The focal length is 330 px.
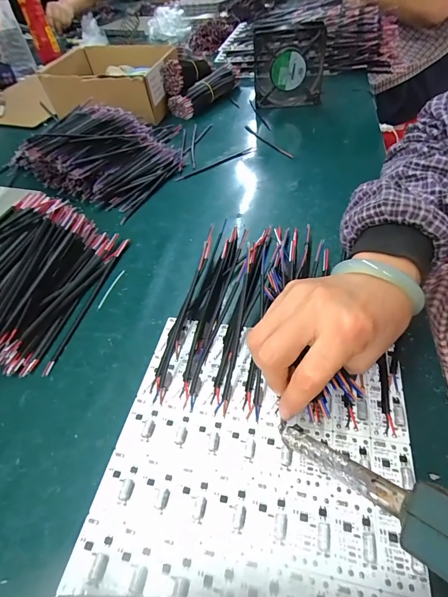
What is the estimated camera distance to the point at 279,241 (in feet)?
1.210

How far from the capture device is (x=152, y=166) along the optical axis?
0.496 metres

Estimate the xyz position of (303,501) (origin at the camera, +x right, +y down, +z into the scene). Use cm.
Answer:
(5.1, 12.8, 21.3)

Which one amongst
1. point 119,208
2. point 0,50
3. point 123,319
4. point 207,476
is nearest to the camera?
point 207,476

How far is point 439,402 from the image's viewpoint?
24.2 cm

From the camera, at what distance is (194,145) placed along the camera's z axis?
0.544m

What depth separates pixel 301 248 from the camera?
1.233ft

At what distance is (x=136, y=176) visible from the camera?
1.583 feet

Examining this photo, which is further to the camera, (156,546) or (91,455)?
(91,455)

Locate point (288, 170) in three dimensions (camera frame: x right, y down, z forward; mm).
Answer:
(93, -188, 471)

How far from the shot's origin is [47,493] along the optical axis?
0.233 metres

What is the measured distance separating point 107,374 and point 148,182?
303 millimetres

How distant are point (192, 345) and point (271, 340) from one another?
0.343 feet

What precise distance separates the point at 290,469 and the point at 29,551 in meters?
0.171

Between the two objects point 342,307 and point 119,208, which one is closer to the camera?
point 342,307

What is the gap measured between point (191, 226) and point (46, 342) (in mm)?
208

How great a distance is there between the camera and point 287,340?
0.679 feet

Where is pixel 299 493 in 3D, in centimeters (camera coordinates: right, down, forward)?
(4.8, 12.5, 21.6)

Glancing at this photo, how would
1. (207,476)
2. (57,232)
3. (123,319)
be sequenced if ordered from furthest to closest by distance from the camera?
(57,232), (123,319), (207,476)

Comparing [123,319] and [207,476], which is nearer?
[207,476]

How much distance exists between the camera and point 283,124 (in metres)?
0.617

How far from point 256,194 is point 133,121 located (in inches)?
9.98

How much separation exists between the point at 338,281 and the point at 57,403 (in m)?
0.244
